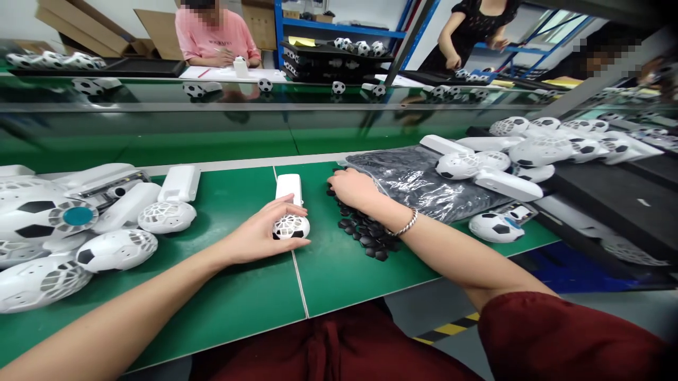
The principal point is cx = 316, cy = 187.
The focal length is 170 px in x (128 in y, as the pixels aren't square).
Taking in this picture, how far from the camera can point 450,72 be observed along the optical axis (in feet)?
4.690

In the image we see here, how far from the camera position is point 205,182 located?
0.337 m

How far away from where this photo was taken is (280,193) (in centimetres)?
29.9

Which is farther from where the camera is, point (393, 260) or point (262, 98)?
point (262, 98)

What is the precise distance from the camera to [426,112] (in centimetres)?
187.9

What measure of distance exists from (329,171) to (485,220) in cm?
30.4

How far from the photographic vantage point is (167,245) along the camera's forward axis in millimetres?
248

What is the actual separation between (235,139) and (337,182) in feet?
4.474

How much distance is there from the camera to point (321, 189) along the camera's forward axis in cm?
34.5

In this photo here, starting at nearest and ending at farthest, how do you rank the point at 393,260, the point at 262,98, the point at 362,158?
1. the point at 393,260
2. the point at 362,158
3. the point at 262,98

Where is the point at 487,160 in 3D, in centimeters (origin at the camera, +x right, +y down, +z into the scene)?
(31.7, -6.7, 30.6)

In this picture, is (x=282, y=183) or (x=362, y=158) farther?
(x=362, y=158)

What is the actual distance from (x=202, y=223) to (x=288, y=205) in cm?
17.0

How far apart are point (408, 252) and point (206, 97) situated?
3.164ft

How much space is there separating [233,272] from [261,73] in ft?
4.051

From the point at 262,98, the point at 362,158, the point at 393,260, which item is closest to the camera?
the point at 393,260

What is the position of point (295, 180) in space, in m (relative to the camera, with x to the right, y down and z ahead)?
(-0.041, -0.020, 0.323)

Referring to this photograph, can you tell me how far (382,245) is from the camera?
0.901 ft

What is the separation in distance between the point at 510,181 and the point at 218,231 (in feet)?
1.689

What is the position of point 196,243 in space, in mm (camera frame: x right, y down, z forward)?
(-188, 115, 258)

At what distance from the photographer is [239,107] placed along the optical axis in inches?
49.60

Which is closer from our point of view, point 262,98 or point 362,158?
point 362,158

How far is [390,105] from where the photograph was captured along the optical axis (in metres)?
2.860
